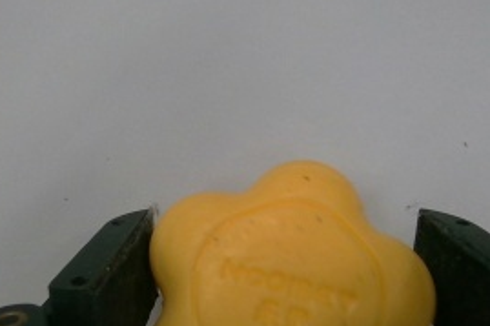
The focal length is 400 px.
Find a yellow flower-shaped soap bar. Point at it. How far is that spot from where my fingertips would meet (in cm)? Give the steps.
Where the fingertips would meet: at (276, 239), depth ≈ 11.4 cm
Yellow flower-shaped soap bar: at (299, 295), depth ≈ 7.0 cm
Forward = object depth - fingertip depth = 7.0 - 11.4 = -4.4 cm
Right of the fingertips ≈ 0.1 cm
Down from the fingertips ≈ 0.7 cm
Total distance = sqrt(forward^2 + right^2 + down^2) = sqrt((-4.4)^2 + 0.1^2 + 0.7^2) = 4.5 cm
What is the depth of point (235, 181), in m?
0.130
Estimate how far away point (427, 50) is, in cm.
14.7
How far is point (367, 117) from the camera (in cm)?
13.8
